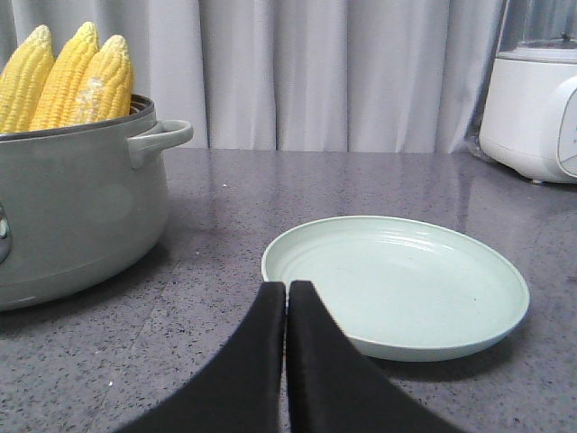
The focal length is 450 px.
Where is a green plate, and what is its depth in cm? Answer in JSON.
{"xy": [416, 290], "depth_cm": 36.2}
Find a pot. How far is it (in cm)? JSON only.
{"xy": [85, 191], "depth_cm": 31.5}
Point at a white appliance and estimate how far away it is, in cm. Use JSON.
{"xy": [527, 133], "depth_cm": 61.8}
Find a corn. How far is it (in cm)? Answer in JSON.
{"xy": [27, 69], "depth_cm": 43.1}
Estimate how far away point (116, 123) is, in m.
0.333
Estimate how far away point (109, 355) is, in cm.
29.7
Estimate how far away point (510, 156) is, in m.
0.655
